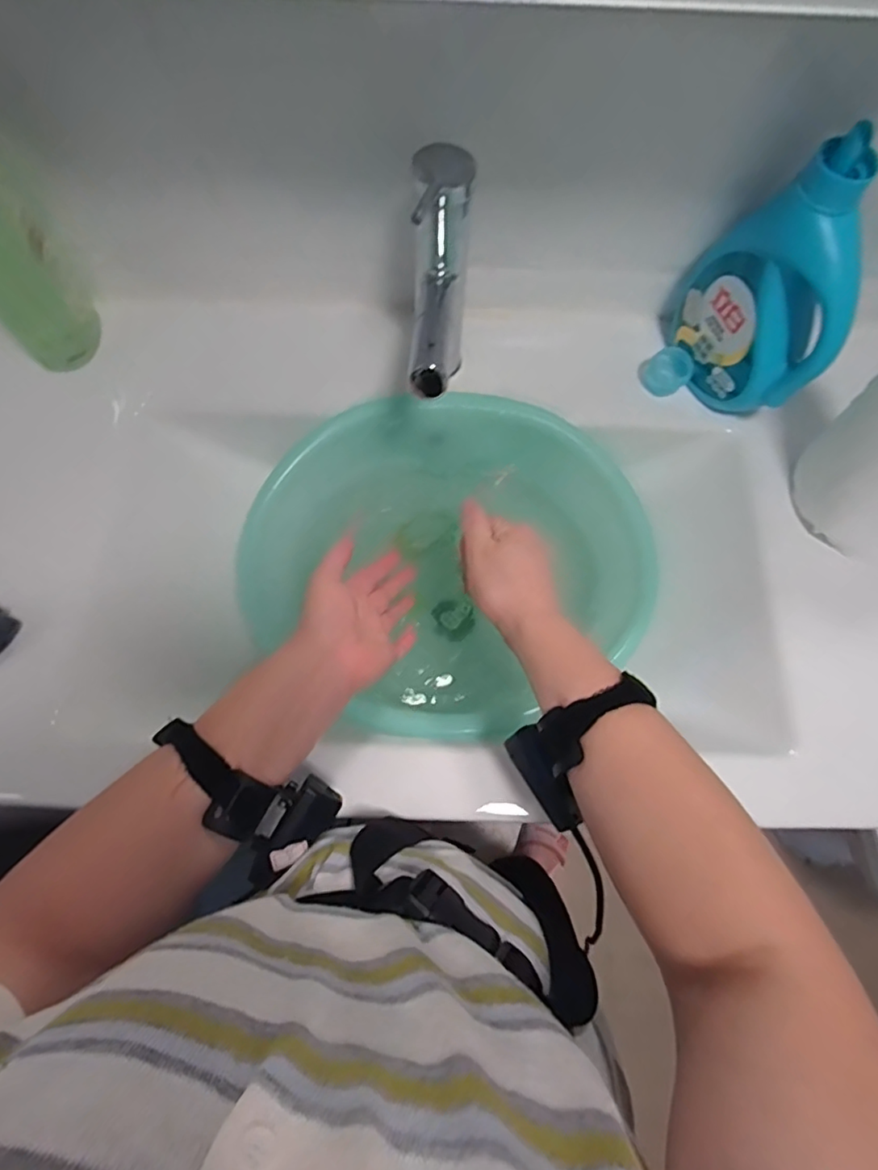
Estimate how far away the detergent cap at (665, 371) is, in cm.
57.8
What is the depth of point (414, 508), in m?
0.510
